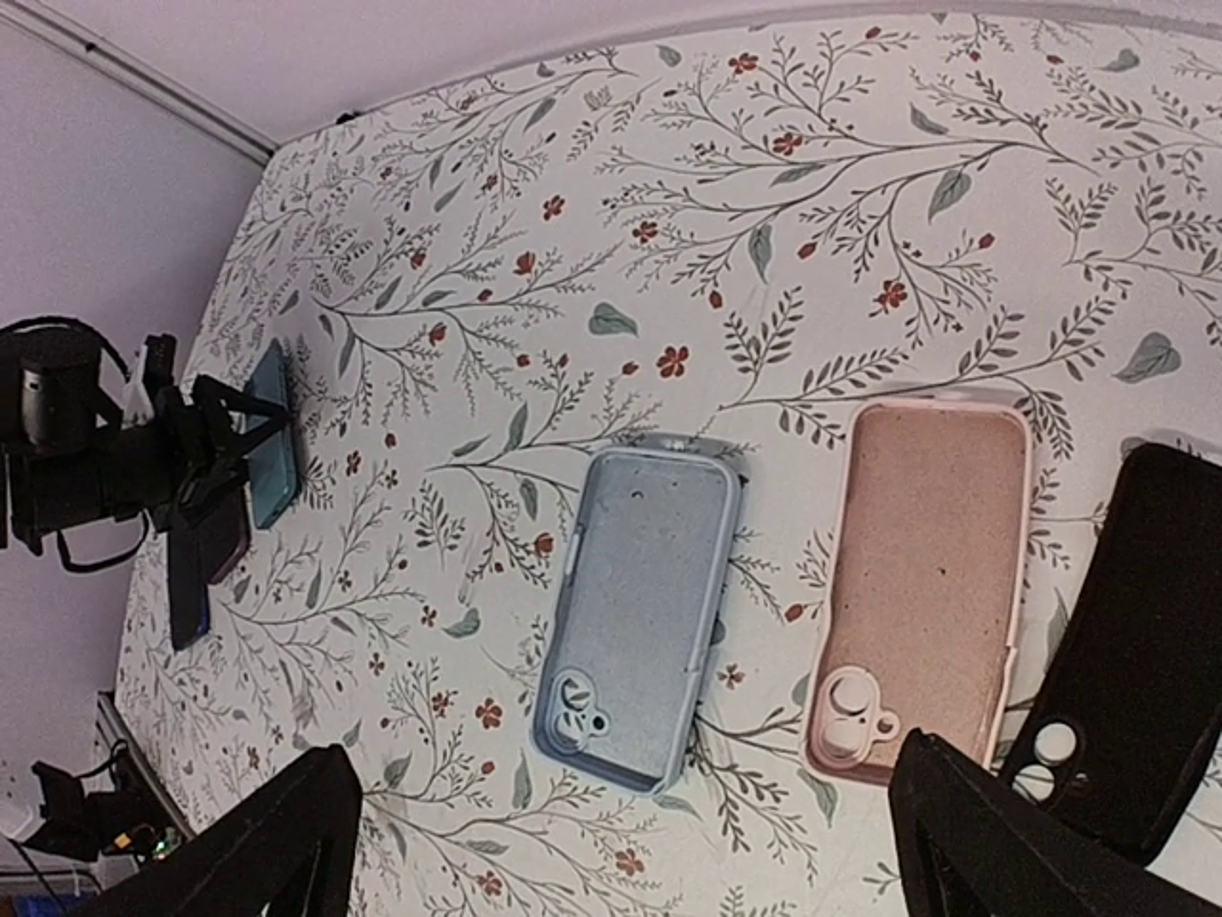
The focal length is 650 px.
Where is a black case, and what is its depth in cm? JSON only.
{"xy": [1135, 673], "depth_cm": 17.4}
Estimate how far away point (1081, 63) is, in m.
0.229
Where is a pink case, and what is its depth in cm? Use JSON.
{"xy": [930, 535], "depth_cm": 22.8}
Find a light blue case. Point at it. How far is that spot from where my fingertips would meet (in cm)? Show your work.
Where the fingertips would meet: at (623, 789), depth ≈ 9.3 cm
Light blue case: at (646, 558), depth ≈ 28.9 cm
Forward = object depth - fingertip depth = 28.9 - 9.3 = 19.6 cm
Right of the fingertips ≈ 1.3 cm
Down from the fingertips ≈ -0.6 cm
Straight-line distance = sqrt(forward^2 + right^2 + down^2) = sqrt(19.6^2 + 1.3^2 + (-0.6)^2) = 19.7 cm
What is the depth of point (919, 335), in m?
0.251
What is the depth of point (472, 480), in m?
0.356
